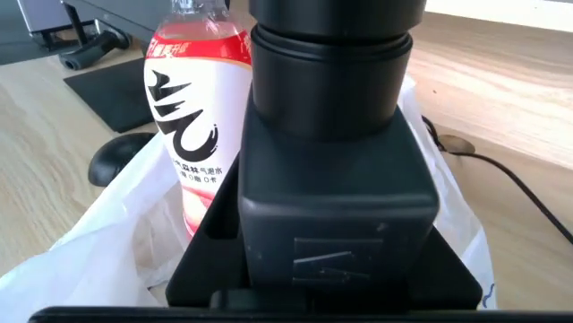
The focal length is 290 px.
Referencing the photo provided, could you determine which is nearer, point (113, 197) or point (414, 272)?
point (414, 272)

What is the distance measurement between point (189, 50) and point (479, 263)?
0.673ft

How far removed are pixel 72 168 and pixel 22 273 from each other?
8.27 inches

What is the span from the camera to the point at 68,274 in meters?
0.17

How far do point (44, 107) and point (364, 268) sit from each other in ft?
1.79

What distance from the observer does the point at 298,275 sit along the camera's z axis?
2.50 inches

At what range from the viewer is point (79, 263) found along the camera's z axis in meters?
0.17

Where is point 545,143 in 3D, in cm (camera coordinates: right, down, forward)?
(30.5, -2.5, 34.4)

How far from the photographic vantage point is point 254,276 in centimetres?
6.6

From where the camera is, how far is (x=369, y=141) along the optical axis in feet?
0.20

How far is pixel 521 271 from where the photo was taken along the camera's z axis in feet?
0.79

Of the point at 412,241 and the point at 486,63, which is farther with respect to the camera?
the point at 486,63

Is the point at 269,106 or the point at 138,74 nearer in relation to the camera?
the point at 269,106

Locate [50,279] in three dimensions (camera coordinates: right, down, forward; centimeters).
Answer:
(-12.9, 6.3, 16.1)

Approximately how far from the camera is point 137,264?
0.22 metres

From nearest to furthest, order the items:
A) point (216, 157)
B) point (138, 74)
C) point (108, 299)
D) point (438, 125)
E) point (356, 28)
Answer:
point (356, 28) → point (216, 157) → point (108, 299) → point (438, 125) → point (138, 74)

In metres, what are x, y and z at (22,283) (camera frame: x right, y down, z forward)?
(-0.137, 0.062, 0.153)

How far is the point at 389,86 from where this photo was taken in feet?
0.19

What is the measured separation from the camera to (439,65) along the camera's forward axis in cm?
37.7

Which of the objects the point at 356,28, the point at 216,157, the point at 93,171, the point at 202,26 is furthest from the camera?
the point at 93,171

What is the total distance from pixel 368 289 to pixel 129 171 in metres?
0.20

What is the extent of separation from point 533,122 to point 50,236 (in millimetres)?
518

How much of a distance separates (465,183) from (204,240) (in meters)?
0.33
